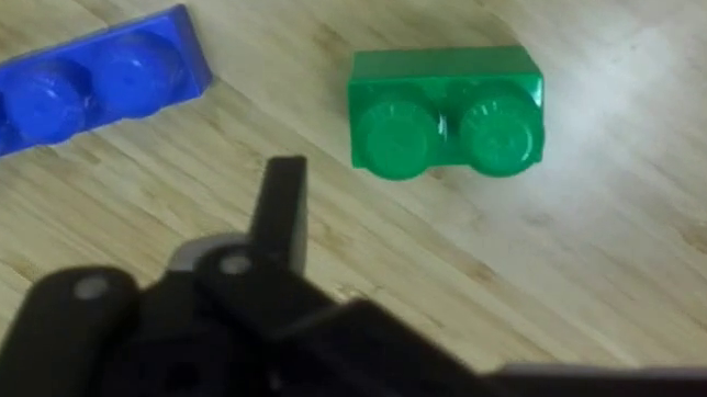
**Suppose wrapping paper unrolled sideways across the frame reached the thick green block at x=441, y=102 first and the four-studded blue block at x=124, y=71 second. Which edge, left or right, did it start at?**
Right

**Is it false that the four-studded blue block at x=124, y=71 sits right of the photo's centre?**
Yes

